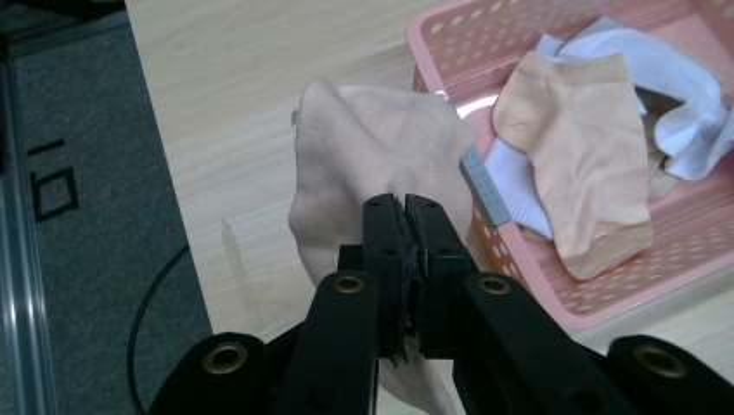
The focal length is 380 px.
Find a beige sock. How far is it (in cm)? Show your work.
Pixel: (566, 116)
Opposite edges: (540, 55), (638, 250)
Size in the image = sqrt((638 - 540)**2 + (250 - 55)**2) = 218 px
Actual size ~ 16.2 cm
Depth = focal length * actual size / size in the image = 380 * 16.2 / 218 = 28.2 cm
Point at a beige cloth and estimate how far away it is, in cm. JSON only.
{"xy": [383, 139], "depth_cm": 15.3}
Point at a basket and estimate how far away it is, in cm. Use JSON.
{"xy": [473, 38], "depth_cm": 28.2}
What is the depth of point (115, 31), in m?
1.09
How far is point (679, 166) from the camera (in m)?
0.28
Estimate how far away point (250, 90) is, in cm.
32.4
